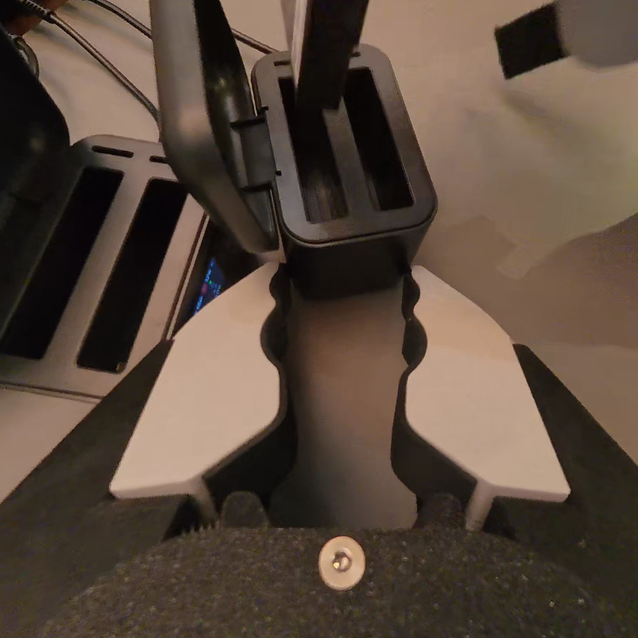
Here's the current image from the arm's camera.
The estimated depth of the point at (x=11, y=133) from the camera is 106 mm.
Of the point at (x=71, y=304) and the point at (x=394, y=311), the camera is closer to the point at (x=71, y=304).
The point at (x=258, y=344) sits 92 mm from the camera.
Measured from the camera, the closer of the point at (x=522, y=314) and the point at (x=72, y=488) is the point at (x=72, y=488).
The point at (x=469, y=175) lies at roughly 169 mm from the camera.
